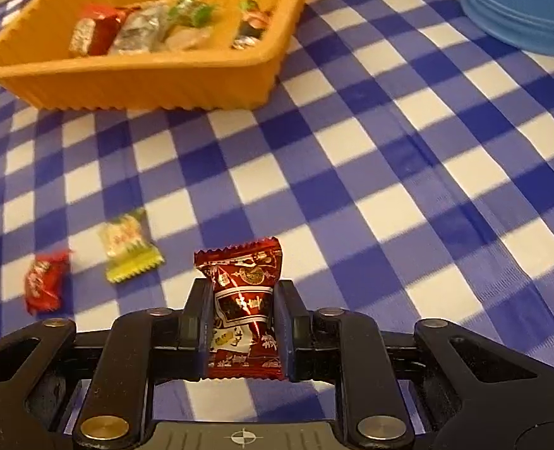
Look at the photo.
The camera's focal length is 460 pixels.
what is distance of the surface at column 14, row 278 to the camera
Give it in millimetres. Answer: 266 mm or so.
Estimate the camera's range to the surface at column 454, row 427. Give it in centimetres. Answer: About 5.9 cm from the camera.
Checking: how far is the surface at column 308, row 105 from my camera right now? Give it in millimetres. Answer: Maybe 293 mm.
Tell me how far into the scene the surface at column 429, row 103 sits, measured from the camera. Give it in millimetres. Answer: About 274 mm from the camera.
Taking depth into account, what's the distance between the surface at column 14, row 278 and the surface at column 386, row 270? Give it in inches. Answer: They're about 8.8 in apart.
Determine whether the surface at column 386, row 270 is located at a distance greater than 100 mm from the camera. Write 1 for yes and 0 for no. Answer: 1
